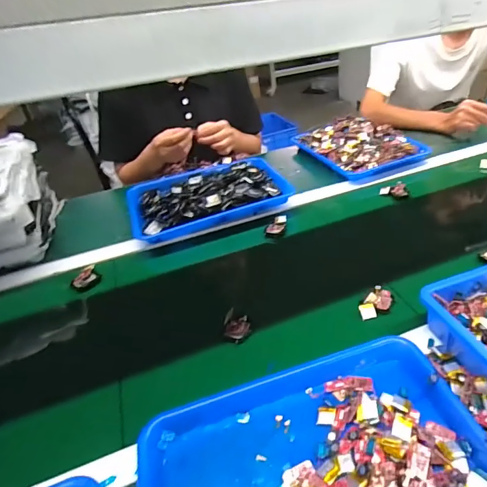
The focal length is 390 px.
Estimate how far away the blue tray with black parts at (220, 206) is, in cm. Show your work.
Endpoints: (131, 230), (292, 186)
True size ~ 36.9 cm
Size in the image = sqrt((292 - 131)**2 + (230 - 186)**2) = 167 px
Distance from the camera = focal length * true size / size in the image = 390 * 36.9 / 167 = 86.2 cm
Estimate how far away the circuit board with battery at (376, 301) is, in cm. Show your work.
Endpoints: (389, 290), (362, 319)
True size ~ 5.8 cm
Size in the image = sqrt((389 - 362)**2 + (319 - 290)**2) = 40 px
Distance from the camera = focal length * true size / size in the image = 390 * 5.8 / 40 = 56.5 cm
